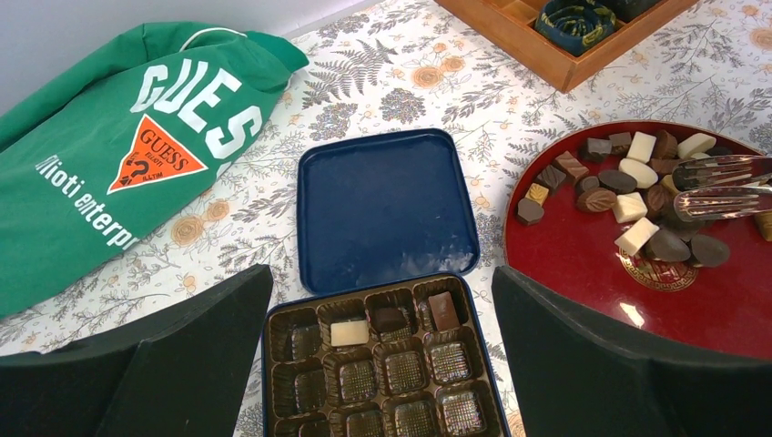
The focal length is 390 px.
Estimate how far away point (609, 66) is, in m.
0.496
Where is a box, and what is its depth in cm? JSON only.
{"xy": [507, 34], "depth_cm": 50.4}
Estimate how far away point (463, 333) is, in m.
0.337
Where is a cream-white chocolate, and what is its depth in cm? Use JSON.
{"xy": [634, 167], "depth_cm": 40.6}
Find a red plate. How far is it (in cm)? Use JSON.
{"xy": [703, 307], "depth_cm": 35.2}
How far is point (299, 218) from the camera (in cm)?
43.8
